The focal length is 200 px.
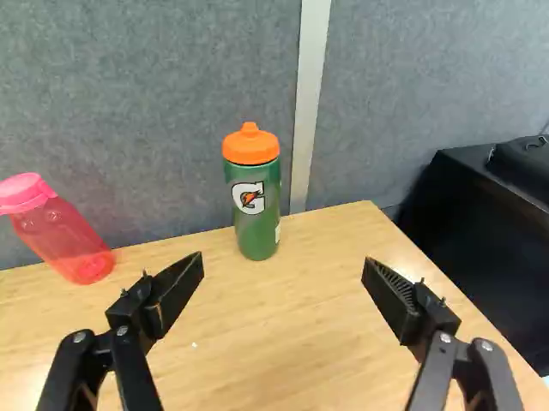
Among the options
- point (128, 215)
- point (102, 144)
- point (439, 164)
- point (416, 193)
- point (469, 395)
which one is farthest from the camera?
point (416, 193)

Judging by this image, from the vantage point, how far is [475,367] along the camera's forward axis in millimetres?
95

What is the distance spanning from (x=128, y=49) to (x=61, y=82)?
0.295 feet

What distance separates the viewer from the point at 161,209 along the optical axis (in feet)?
1.249

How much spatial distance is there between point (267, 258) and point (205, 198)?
168 mm

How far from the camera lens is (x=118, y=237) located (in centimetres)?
38.9

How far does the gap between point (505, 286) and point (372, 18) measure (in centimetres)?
56.6

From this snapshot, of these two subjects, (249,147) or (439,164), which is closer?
(249,147)

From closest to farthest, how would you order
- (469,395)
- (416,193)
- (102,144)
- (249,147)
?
1. (469,395)
2. (249,147)
3. (102,144)
4. (416,193)

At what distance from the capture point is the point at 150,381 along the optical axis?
0.082 meters

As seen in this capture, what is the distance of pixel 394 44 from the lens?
319mm

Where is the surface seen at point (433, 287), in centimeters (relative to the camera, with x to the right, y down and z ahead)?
(24.7, 12.0, 32.7)

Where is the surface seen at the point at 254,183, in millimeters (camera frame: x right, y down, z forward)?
(-33, -37, 250)

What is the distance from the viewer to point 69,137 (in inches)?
10.58

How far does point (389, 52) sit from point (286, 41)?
0.585ft

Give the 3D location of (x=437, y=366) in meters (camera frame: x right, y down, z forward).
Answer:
(0.070, 0.069, 0.089)

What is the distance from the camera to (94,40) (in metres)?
0.219

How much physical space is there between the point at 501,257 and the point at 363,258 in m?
0.310

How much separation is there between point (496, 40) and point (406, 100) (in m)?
0.201

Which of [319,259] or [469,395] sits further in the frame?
[319,259]

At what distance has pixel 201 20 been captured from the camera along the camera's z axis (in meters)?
0.238

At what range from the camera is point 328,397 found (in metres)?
0.223

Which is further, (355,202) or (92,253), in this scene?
(355,202)
